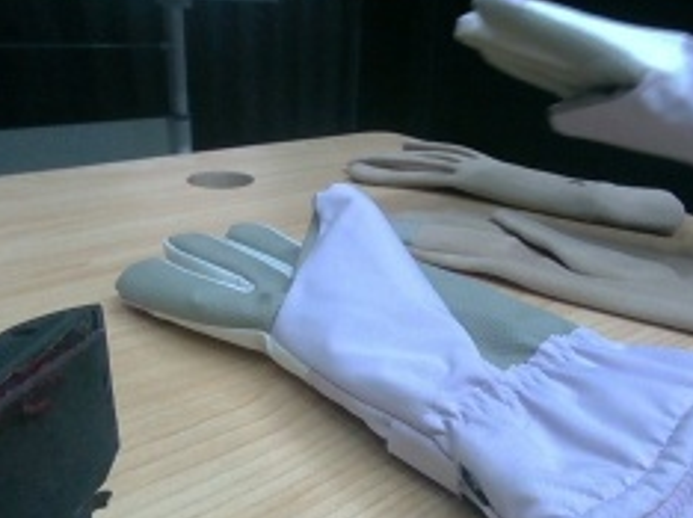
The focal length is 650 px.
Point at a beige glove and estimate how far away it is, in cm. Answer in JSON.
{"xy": [433, 164], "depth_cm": 49.5}
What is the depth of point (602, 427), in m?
0.181
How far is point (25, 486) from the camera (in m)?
0.070
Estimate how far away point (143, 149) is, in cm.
123.1
